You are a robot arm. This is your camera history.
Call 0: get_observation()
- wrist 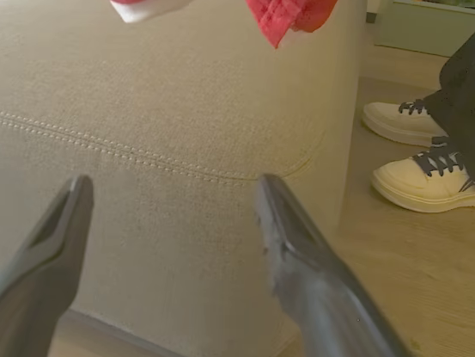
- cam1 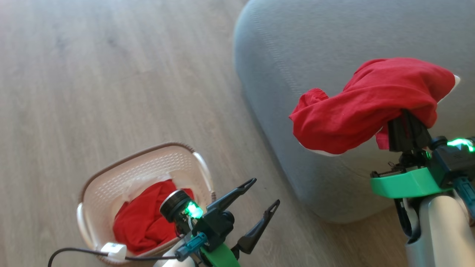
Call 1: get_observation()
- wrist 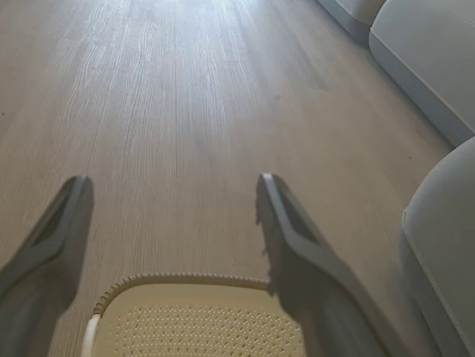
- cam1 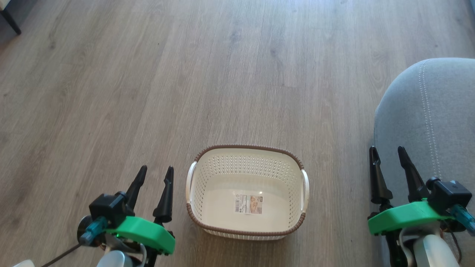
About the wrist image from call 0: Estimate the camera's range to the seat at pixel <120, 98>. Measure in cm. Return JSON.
{"value_cm": 38.0}
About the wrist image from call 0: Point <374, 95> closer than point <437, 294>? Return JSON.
{"value": false}
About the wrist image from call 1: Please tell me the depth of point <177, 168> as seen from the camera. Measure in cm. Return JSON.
{"value_cm": 90.2}
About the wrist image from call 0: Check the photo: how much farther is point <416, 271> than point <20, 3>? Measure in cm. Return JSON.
{"value_cm": 24.4}
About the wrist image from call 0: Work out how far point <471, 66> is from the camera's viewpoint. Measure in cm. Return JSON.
{"value_cm": 77.2}
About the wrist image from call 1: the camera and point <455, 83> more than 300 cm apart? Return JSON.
{"value": false}
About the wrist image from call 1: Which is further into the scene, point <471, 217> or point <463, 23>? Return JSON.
{"value": "point <463, 23>"}
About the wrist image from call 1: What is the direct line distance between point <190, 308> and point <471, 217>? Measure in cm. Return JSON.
{"value_cm": 41.1}
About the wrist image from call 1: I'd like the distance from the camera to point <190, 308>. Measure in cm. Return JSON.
{"value_cm": 52.9}
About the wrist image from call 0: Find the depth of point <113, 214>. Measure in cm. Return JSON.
{"value_cm": 37.0}
